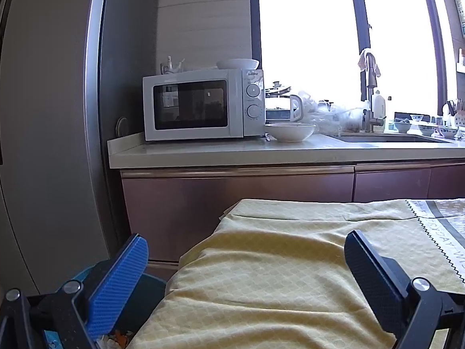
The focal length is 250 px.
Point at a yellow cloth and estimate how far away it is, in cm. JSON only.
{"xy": [263, 331], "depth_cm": 18.8}
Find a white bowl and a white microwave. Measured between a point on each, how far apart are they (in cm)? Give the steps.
White bowl: at (292, 133), depth ≈ 81.8 cm
White microwave: at (202, 104), depth ≈ 84.3 cm
Difference in the image plane ≈ 33.1 cm
Depth difference = 84.3 - 81.8 = 2.5 cm
Total distance = sqrt(difference in the image plane^2 + depth difference^2) = sqrt(33.1^2 + 2.5^2) = 33.2 cm
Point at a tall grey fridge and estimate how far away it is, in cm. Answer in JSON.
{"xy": [58, 57], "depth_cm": 51.0}
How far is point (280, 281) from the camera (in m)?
0.27
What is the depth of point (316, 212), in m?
0.46
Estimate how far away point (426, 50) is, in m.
1.28
